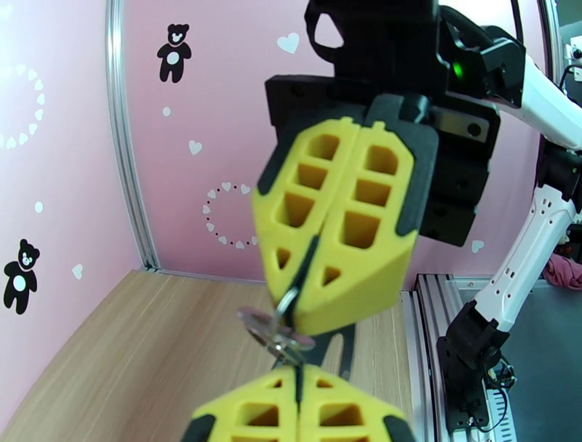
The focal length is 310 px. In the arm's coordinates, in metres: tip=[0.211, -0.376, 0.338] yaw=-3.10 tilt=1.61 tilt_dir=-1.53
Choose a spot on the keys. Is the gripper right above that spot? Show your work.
Keys: pixel (276, 333)
Spot straight below the gripper: (304, 377)
Offset right in the picture ~ -0.007 m
Offset up in the picture ~ 0.000 m
Picture right, in the arm's axes = (cos(yaw), sin(yaw)) = (cos(-3.10), sin(-3.10)) = (-0.999, -0.042)
Picture up, in the arm's axes = (-sin(yaw), cos(yaw)) = (0.042, -0.999)
Move = offset right * picture right + offset up * picture up = -0.007 * (-0.999, -0.042) + 0.000 * (0.042, -0.999) = (0.007, 0.000) m
New position = tip + move = (0.211, -0.376) + (0.007, 0.000) = (0.218, -0.376) m
Length of the move = sqrt(0.007**2 + 0.000**2) = 0.007 m
Lined up (within 0.02 m)? 0.007 < 0.02, so yes
